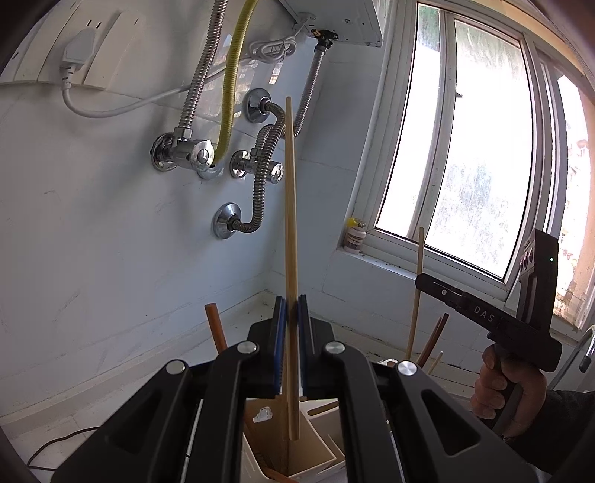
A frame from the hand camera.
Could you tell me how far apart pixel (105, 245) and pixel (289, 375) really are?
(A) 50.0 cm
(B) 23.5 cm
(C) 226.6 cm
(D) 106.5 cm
B
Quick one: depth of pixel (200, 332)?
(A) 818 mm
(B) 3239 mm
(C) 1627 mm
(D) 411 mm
D
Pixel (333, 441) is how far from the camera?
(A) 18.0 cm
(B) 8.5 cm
A
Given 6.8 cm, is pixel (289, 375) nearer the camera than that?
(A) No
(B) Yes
A
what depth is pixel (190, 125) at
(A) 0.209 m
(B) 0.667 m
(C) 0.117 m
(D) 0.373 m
A
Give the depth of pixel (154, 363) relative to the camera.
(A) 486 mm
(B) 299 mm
B
